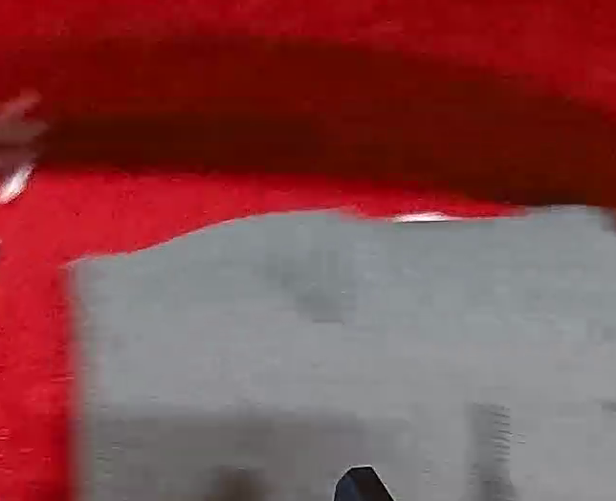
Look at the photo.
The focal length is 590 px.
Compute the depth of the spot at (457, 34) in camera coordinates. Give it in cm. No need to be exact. 17
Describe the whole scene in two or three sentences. The view is blurry and close up, with bright red across the top and down the left side, crossed by a broad dark red band. A mostly plain grey area with a few darker smudges fills the rest. A small dark tip pokes up from the bottom edge.
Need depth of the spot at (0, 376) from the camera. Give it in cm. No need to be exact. 16
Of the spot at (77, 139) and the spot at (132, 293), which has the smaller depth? spot at (132, 293)
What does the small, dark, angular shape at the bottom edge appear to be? It appears to be the tip of the gripper.
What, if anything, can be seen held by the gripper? Nothing that can be seen
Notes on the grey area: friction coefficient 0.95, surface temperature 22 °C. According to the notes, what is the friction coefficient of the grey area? The friction coefficient of the grey area is 0.95.
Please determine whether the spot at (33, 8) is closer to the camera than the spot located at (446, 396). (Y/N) Y
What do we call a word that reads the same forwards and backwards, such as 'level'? It is called a palindrome.
